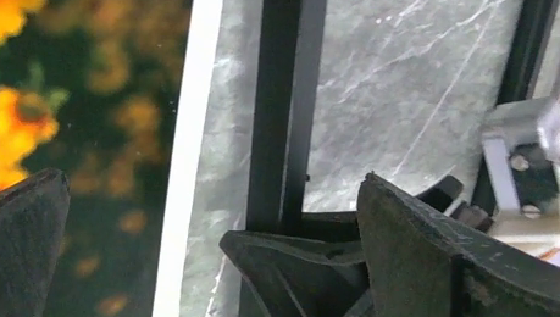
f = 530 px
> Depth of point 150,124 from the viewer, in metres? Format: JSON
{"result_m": 0.265}
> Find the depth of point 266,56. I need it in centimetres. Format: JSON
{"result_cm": 27.2}
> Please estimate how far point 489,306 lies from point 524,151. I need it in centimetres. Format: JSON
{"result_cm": 14.8}
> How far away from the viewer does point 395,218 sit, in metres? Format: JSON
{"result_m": 0.119}
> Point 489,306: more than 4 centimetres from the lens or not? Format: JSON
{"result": true}
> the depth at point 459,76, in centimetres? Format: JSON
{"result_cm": 45.8}
